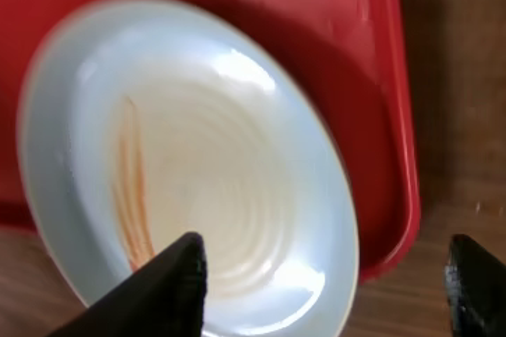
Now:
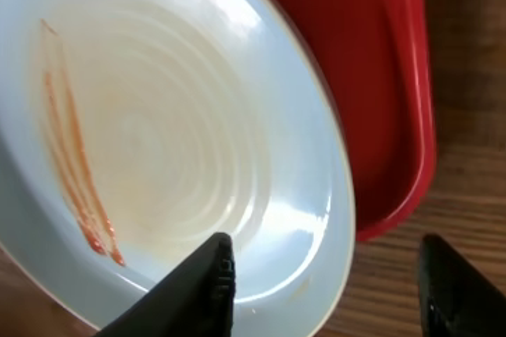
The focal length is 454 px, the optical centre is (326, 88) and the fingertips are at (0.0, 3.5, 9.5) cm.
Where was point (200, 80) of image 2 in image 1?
[244, 147]
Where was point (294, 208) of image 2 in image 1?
[311, 251]
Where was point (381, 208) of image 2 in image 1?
[378, 254]
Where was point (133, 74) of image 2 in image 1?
[191, 140]
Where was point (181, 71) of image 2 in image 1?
[230, 140]
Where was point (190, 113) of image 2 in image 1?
[233, 172]
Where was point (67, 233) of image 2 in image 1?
[116, 269]
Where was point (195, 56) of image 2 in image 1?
[242, 129]
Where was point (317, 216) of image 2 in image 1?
[327, 259]
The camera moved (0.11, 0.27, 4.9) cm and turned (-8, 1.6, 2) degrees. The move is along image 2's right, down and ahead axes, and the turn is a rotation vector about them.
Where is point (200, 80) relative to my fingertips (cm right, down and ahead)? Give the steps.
In image 1: (244, 147)
Lens distortion: small
Without the rotation = (244, 147) rotated by (8, -1.6, -2) degrees = (233, 86)
Disparity in x = 233 - 200 = 33 px
Pixels from centre = 233 - 326 = -93 px
Depth = (focal length × move right - pixels from centre × move ahead) / disparity = (454 × 0.11 - (-93) × 4.9) / 33 = (49.94 - (-455.7)) / 33 = 505.64 / 33 = 15.3 cm
Right of the camera = (x - centre x) × depth / focal length = (200 - 326) × 15.3 / 454 = -4.2 cm
Down from the camera = (y - centre y) × depth / focal length = (80 - 88) × 15.3 / 454 = -0.3 cm
From the fingertips = (right, down, depth) - fingertips = (-4.2, -0.3, 15.3) - (0.0, 3.5, 9.5) = (-4.2, -3.8, 5.8) cm
Is that point where the fingertips would close? no
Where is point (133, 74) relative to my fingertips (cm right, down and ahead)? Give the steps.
In image 1: (191, 140)
Lens distortion: small
Without the rotation = (191, 140) rotated by (8, -1.6, -2) degrees = (179, 81)
Disparity in x = 179 - 133 = 46 px
Pixels from centre = 179 - 326 = -147 px
Depth = (focal length × move right - pixels from centre × move ahead) / disparity = (454 × 0.11 - (-147) × 4.9) / 46 = (49.94 - (-720.3)) / 46 = 770.24 / 46 = 16.7 cm
Right of the camera = (x - centre x) × depth / focal length = (133 - 326) × 16.7 / 454 = -7.1 cm
Down from the camera = (y - centre y) × depth / focal length = (74 - 88) × 16.7 / 454 = -0.5 cm
From the fingertips = (right, down, depth) - fingertips = (-7.1, -0.5, 16.7) - (0.0, 3.5, 9.5) = (-7.1, -4.0, 7.2) cm
Is that point where the fingertips would close? no
